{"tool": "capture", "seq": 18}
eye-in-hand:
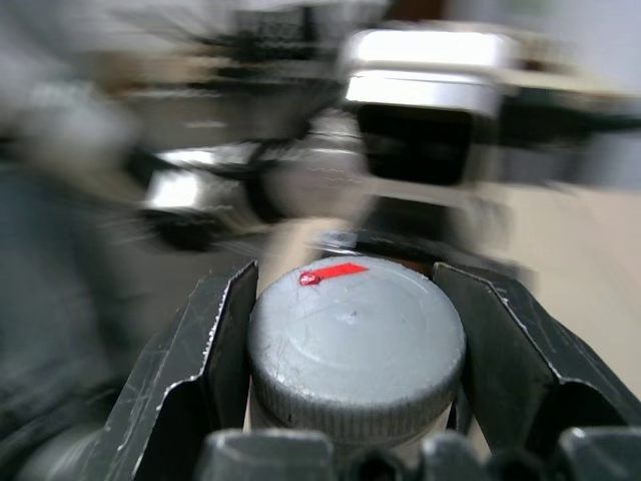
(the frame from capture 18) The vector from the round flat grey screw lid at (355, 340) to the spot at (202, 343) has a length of 1 inch.
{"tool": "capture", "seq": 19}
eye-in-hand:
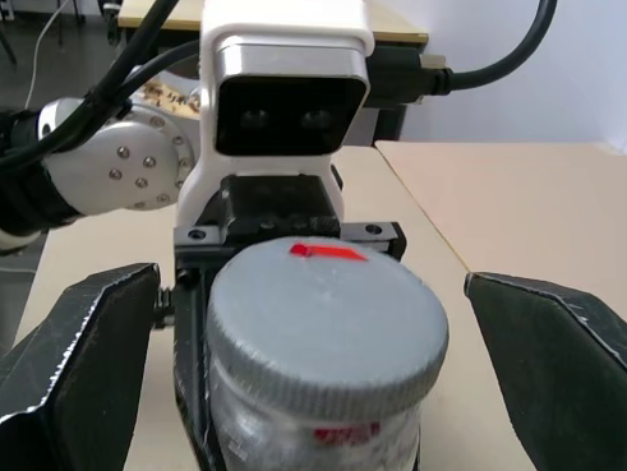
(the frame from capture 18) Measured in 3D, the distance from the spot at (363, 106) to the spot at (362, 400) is 4 inches.
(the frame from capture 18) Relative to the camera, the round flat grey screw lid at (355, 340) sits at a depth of 3 inches.
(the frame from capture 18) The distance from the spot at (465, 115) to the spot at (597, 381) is 3 inches.
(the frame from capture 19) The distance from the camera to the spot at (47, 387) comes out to 2 inches.
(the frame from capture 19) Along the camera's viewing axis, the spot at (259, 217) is 6 inches out.
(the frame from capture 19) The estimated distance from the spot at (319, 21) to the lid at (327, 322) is 3 inches.
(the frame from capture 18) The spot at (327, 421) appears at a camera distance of 3 inches.
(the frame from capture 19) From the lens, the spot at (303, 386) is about 3 inches away.
